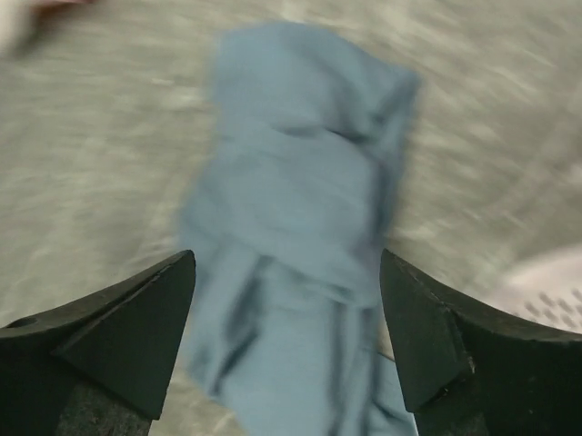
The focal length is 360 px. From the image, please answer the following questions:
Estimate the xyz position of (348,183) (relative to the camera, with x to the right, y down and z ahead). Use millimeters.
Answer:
(37, -24, 267)

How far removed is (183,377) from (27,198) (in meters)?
0.336

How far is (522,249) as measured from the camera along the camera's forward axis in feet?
0.916

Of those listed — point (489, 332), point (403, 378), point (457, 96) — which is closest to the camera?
point (489, 332)

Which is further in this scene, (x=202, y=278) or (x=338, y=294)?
(x=202, y=278)

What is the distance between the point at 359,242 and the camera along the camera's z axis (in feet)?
0.877

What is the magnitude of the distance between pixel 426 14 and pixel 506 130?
0.120 m

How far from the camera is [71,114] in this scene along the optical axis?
460 mm

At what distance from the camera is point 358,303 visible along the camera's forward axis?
0.289 meters

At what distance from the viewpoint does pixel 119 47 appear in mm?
428

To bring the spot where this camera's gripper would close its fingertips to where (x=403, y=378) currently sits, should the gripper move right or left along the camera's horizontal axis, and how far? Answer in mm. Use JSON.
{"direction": "right", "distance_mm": 39}

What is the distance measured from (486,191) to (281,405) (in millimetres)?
248

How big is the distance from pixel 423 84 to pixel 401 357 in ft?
0.845

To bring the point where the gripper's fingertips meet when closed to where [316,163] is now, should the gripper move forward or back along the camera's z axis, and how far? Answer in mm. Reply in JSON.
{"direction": "forward", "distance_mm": 120}

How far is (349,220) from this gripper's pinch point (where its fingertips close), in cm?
12.7

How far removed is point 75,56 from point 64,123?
0.087 meters

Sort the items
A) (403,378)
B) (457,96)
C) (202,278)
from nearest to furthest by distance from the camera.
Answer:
(403,378), (457,96), (202,278)

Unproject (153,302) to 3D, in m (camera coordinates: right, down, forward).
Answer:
(-0.044, 0.026, 0.108)

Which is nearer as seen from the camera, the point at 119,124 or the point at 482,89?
the point at 482,89

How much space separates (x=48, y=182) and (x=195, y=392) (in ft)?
1.112

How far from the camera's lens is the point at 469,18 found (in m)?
0.291

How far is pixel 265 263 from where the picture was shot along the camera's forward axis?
12.14 inches

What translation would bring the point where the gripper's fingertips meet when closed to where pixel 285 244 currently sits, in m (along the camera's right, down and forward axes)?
(-0.005, 0.004, 0.135)

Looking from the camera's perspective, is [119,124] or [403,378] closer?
[403,378]

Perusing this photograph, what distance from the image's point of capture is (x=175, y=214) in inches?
15.77

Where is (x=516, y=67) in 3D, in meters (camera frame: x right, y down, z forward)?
(0.172, -0.118, 0.279)

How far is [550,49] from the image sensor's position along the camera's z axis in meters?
0.271
